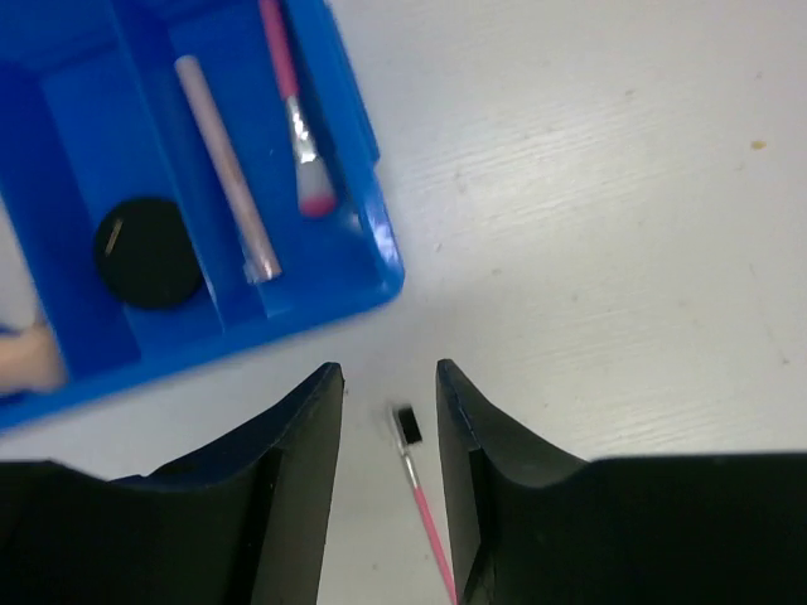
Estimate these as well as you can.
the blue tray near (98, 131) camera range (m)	0.283
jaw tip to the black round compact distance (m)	0.178
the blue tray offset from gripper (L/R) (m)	left by 0.170
